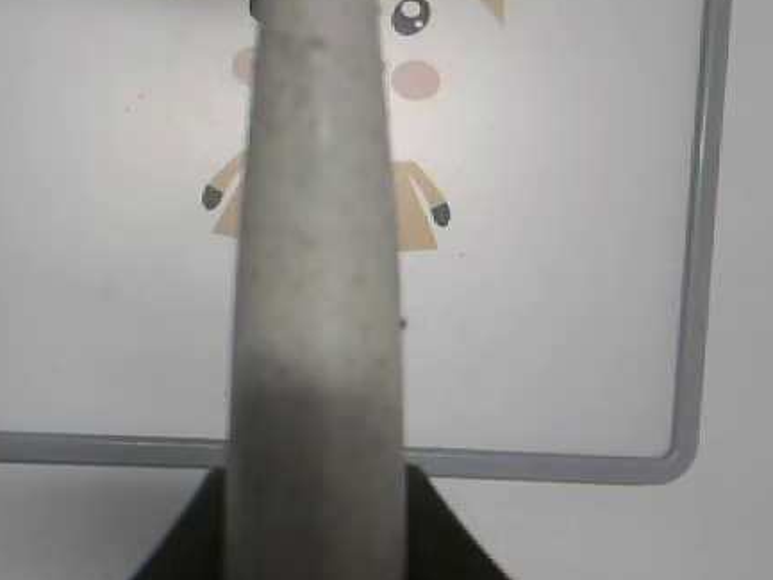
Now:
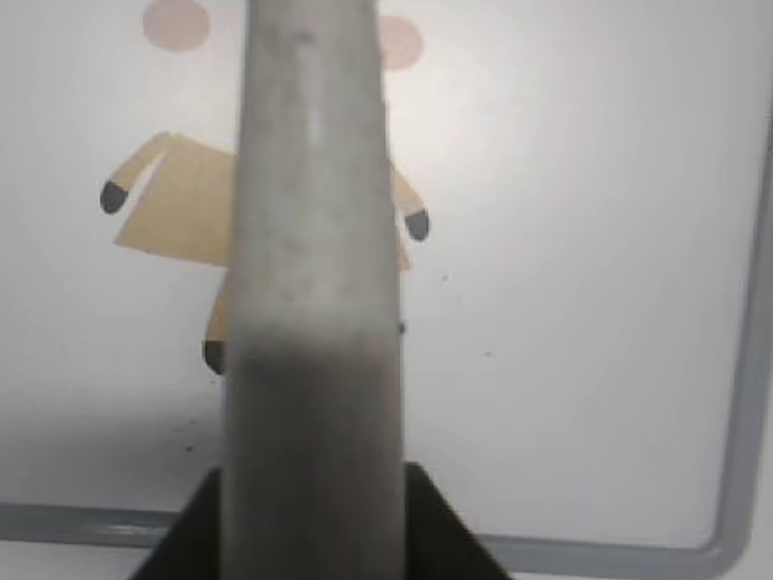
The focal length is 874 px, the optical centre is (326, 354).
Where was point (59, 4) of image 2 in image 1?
[168, 53]
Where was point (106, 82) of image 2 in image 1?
[204, 111]
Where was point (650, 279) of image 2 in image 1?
[614, 252]
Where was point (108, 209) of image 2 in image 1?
[207, 207]
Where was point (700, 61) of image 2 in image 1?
[643, 91]
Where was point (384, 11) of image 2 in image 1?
[412, 56]
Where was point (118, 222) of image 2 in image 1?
[216, 216]
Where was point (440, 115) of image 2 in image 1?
[455, 132]
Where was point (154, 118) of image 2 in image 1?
[241, 138]
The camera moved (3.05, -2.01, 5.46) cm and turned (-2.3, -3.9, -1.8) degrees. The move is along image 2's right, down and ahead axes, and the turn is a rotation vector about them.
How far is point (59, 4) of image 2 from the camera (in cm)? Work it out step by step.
In image 1: (168, 53)
Lens distortion: small
Without the rotation = (168, 53) rotated by (2.3, 3.9, 1.8) degrees = (237, 12)
Disparity in x = 237 - 59 = 178 px
Pixels from centre = 237 - 326 = -89 px
Depth = (focal length * move right - pixels from centre * move ahead) / disparity = (874 * 3.05 - (-89) * 5.46) / 178 = (2665.7 - (-485.94)) / 178 = 3151.64 / 178 = 17.7 cm
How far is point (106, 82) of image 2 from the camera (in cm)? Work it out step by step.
In image 1: (204, 111)
Lens distortion: small
Without the rotation = (204, 111) rotated by (2.3, 3.9, 1.8) degrees = (271, 72)
Disparity in x = 271 - 106 = 165 px
Pixels from centre = 271 - 326 = -55 px
Depth = (focal length * move right - pixels from centre * move ahead) / disparity = (874 * 3.05 - (-55) * 5.46) / 165 = (2665.7 - (-300.3)) / 165 = 2966 / 165 = 18.0 cm
